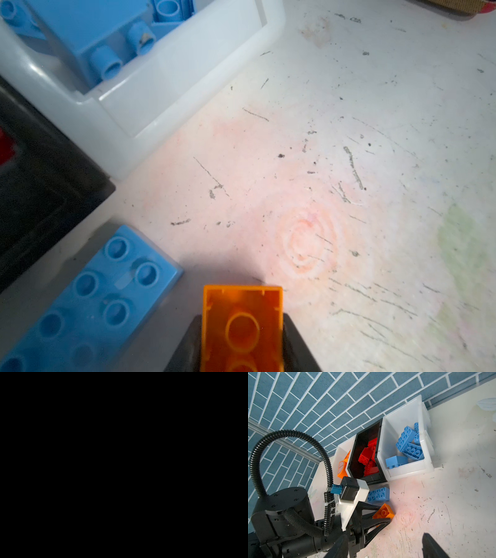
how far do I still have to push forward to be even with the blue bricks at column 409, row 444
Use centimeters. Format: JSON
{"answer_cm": 27.2}

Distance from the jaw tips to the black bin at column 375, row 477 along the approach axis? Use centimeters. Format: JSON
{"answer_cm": 23.5}

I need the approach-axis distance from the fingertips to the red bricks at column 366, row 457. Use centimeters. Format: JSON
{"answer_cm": 30.2}

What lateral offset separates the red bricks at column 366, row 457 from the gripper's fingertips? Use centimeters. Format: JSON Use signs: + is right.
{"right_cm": -5.3}

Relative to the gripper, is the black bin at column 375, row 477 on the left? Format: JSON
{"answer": true}

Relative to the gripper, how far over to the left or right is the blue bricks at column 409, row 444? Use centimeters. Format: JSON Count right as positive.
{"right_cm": 7.6}

